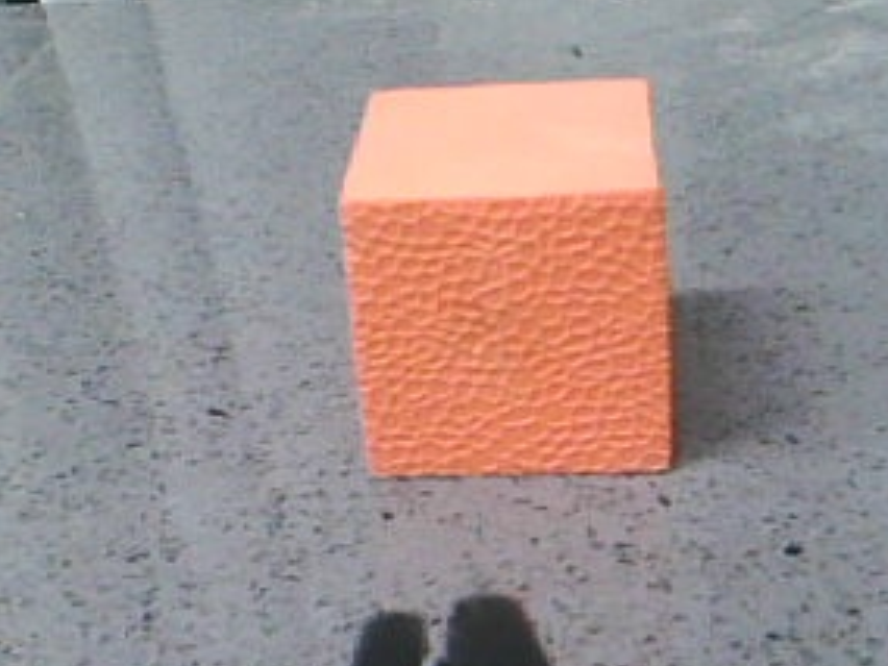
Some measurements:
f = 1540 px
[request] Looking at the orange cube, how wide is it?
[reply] approximately 58 mm
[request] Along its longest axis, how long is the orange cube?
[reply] approximately 81 mm
